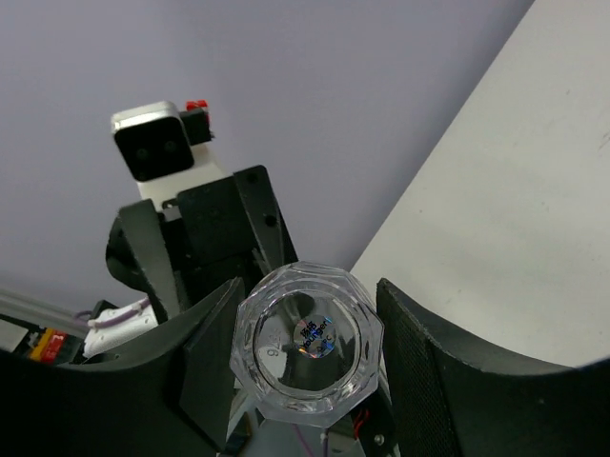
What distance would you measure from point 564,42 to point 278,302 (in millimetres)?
653

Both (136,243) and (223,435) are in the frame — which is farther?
(136,243)

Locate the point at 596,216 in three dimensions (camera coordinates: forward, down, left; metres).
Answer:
(0.402, -0.019, -0.308)

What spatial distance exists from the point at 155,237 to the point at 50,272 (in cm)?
59.3

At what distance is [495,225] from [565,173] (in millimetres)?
104

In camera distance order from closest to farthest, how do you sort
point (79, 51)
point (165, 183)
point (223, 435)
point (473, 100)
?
point (223, 435), point (165, 183), point (79, 51), point (473, 100)

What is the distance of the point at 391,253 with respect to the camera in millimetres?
685

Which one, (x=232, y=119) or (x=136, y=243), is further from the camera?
(x=232, y=119)

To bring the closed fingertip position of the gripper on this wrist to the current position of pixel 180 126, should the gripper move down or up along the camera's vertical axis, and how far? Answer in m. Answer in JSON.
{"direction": "up", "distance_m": 0.086}

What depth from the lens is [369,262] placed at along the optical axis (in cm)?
73.3

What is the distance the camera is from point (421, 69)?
0.691m

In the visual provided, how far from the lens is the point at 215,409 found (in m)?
0.101

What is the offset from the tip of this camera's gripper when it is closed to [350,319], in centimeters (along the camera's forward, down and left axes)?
(-3.0, 0.9, -1.3)

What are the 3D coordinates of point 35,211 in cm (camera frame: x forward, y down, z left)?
(62.1, -3.8, 46.4)

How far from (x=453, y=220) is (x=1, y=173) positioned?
0.718 meters

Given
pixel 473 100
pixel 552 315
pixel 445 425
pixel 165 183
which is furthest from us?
pixel 473 100

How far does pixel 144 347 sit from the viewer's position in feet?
0.260

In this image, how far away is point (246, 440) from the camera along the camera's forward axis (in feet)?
2.742

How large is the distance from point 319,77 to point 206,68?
19.2cm

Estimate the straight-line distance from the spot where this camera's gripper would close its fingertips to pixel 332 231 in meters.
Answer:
0.630

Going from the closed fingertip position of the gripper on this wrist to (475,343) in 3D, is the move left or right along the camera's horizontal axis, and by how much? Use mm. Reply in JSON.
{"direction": "right", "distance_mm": 37}

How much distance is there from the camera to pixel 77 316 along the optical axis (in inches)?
27.63

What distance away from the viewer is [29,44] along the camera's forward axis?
1.757 ft

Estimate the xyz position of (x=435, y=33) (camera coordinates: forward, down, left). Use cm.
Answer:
(67.3, -36.4, -22.2)

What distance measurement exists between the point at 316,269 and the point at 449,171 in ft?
1.905

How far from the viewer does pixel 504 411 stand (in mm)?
53
